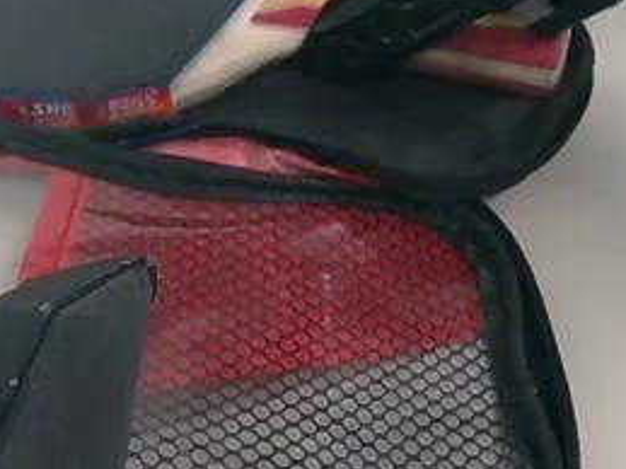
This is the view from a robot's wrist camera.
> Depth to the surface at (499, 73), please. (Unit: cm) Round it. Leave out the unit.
29
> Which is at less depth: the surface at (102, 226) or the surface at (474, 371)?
surface at (474, 371)
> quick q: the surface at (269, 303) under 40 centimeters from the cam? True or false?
True
